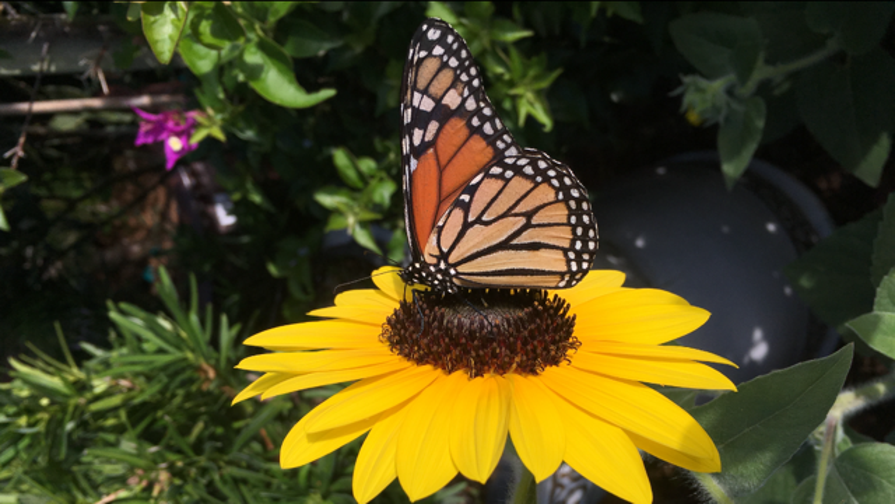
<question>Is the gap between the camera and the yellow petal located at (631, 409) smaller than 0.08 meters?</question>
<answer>No.</answer>
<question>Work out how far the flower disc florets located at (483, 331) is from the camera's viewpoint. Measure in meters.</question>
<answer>Roughly 0.177 meters.</answer>
